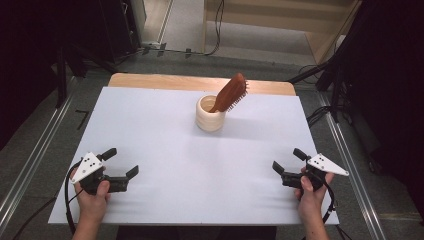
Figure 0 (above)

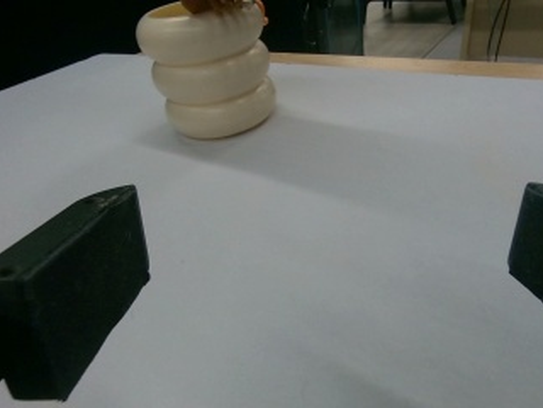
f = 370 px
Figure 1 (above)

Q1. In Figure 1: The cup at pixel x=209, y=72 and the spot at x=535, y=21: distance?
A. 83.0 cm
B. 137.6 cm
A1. B

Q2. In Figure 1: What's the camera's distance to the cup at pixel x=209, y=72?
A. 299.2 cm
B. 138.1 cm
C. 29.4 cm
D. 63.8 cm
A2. C

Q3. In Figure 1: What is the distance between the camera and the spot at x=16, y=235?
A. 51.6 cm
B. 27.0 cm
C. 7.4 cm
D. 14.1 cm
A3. B

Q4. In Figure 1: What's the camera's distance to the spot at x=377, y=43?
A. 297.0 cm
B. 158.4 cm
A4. A

